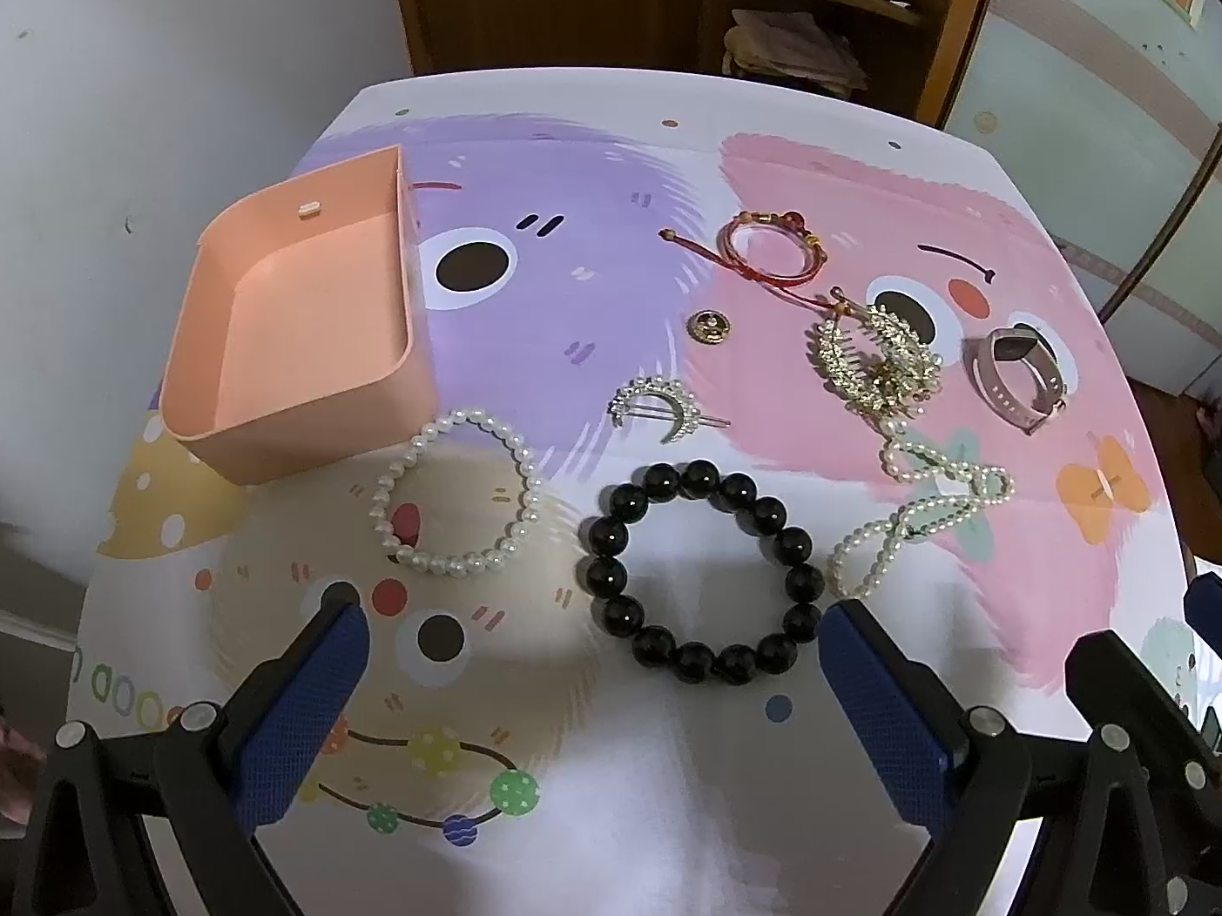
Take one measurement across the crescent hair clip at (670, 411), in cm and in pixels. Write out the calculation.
Actual size ~ 4.8 cm
Endpoints: (615, 392), (719, 428)
Apparent size = sqrt((719 - 615)**2 + (428 - 392)**2) = 110 px
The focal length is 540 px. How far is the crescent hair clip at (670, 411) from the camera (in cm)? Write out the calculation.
Depth = focal length * actual size / apparent size = 540 * 4.8 / 110 = 23.6 cm
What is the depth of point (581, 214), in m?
0.30
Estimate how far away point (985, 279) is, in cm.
28.4
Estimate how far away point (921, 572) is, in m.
0.20
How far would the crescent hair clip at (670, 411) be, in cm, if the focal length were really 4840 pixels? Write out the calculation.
Depth = focal length * actual size / apparent size = 4840 * 4.8 / 110 = 211.2 cm
